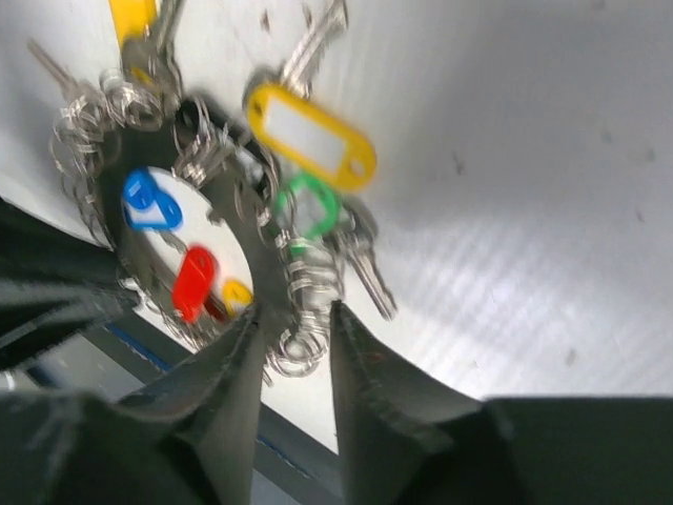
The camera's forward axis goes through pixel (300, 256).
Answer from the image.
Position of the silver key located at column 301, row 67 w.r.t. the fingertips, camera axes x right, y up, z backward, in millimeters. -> (2, 75, 11)
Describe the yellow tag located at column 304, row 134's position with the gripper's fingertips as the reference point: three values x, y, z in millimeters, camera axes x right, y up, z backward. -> (3, 58, -1)
